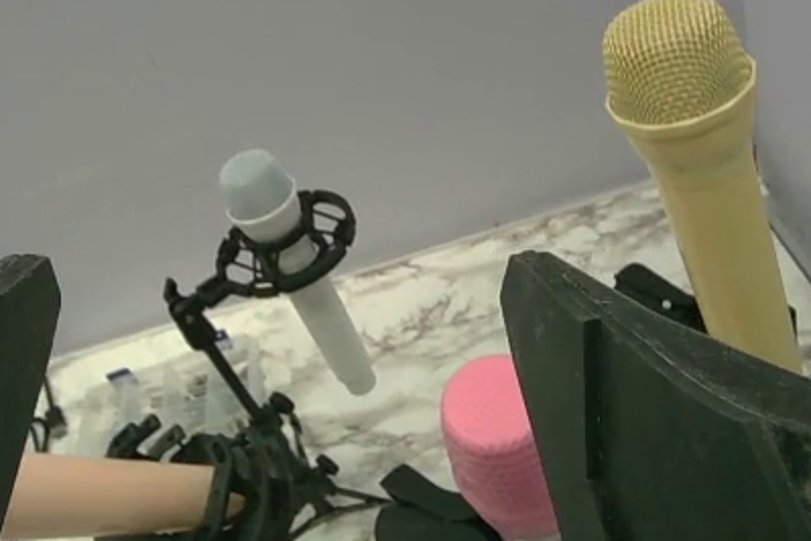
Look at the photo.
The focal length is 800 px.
Operator: To stop the peach microphone at (92, 497) from being pushed sideways into the pink microphone at (501, 460), which side of the peach microphone at (92, 497) should a stopper go on, left or right, as the camera sees it?
Robot: right
Operator: If something is placed just right of the peach microphone at (92, 497) in the picture, is it on the side of the peach microphone at (92, 497) that faces the yellow microphone at (683, 147)?
Robot: yes
Operator: Suppose someone stood far beyond both objects, looking straight back toward the camera. Which would be nearer to them, the white microphone at (265, 194) or the pink microphone at (501, 460)?
Robot: the white microphone
Operator: Cutting a strip off one side of this photo to lose the yellow microphone at (683, 147) but keep the white microphone at (265, 194), which side should I cut, left or right?
Robot: right
Operator: A tight bounding box around the white microphone at (265, 194) must grow to also include the pink microphone at (501, 460). Which side edge has to be pushed outward, the left or right one?
Robot: right
Operator: To focus on the yellow microphone at (683, 147) instead of the white microphone at (265, 194), should a photographer set the lens farther or nearer?
Robot: nearer
